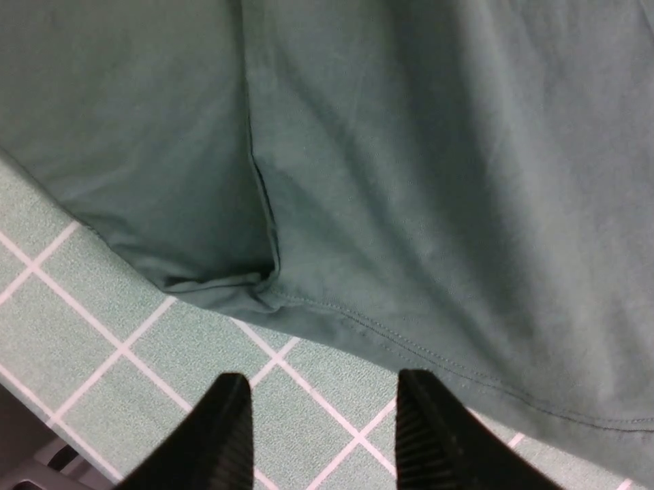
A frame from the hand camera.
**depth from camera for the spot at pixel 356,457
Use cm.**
25.8

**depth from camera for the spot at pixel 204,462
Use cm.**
8.1

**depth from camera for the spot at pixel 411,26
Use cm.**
25.0

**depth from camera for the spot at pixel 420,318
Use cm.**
25.5

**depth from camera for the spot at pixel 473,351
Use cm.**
25.7

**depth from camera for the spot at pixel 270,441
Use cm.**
25.4

